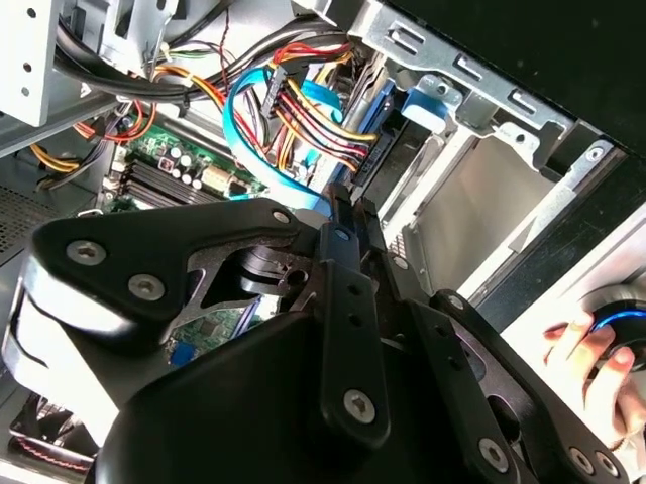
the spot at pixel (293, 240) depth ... 112 mm
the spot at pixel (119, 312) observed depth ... 66 mm
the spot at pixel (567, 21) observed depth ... 117 mm
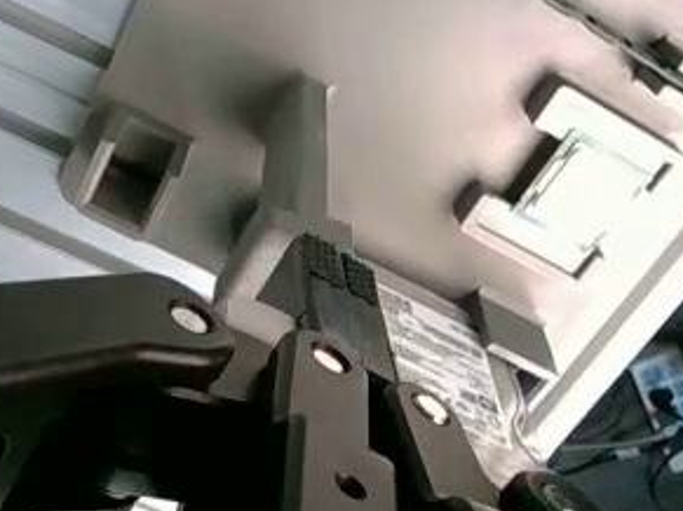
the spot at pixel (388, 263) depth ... 385 mm
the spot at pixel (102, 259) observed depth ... 388 mm
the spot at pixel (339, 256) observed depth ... 167 mm
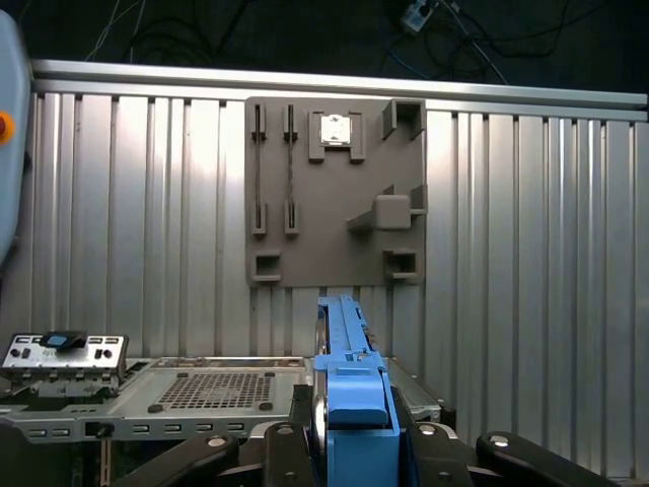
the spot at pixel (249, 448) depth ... 108 mm
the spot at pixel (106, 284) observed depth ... 447 mm
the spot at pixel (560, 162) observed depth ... 502 mm
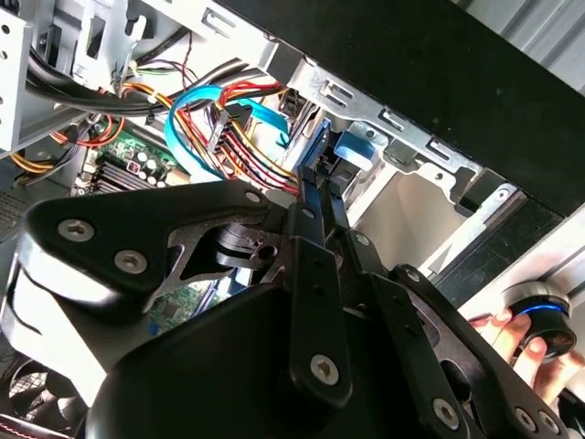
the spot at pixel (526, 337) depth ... 354 mm
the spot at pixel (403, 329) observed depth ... 84 mm
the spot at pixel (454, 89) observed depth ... 122 mm
